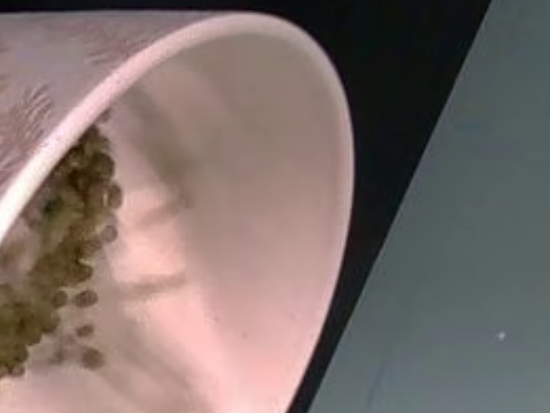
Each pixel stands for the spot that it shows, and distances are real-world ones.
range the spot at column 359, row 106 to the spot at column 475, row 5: 12.4 cm
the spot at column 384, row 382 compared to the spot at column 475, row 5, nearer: the spot at column 475, row 5
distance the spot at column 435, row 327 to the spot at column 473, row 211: 11.1 cm
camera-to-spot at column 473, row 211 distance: 75.3 cm
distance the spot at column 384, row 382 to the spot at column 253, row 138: 58.8 cm
